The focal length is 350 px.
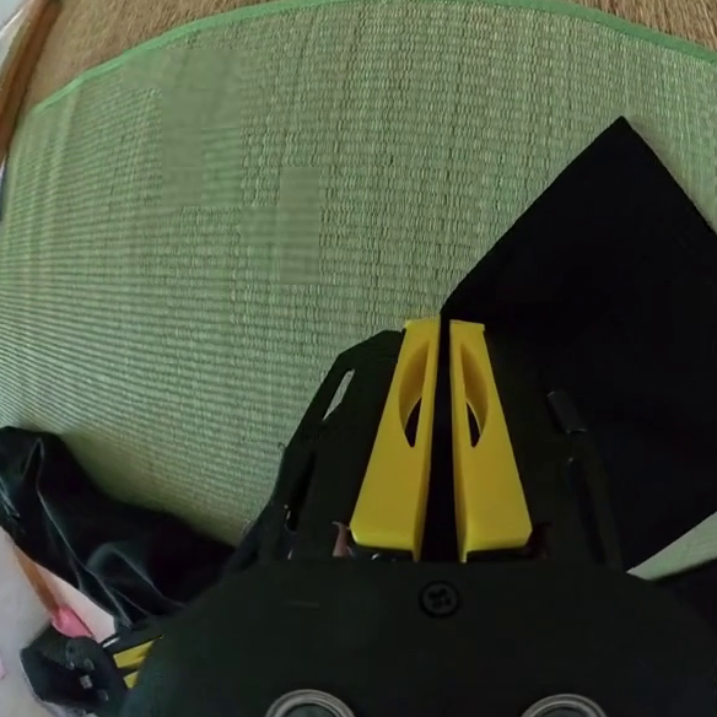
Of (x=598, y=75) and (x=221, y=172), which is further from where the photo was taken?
(x=221, y=172)

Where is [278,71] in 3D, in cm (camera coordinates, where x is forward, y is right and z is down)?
(22.0, -7.8, -22.1)

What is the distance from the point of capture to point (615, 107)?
5.87 inches

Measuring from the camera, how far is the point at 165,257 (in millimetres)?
268

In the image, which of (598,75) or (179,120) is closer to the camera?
(598,75)

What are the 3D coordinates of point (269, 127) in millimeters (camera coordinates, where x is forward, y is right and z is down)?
(230, -77, -171)

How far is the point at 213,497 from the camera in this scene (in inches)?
11.59

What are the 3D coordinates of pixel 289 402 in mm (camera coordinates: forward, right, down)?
(255, -51, 31)

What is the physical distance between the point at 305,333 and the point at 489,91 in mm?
208

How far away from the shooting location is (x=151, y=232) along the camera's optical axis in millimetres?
270

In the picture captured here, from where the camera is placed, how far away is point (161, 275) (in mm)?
271

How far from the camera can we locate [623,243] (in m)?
0.167

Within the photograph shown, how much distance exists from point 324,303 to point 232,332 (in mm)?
77

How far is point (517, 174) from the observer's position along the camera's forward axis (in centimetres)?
18.2

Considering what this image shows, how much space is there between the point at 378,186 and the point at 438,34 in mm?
126

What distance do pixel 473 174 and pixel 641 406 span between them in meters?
0.193

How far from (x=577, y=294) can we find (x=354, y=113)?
19.5cm

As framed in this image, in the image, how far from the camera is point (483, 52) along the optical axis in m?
0.170

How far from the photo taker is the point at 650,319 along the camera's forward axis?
16.9 centimetres

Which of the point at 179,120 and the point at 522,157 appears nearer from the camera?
the point at 522,157

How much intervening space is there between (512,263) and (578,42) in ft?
0.593
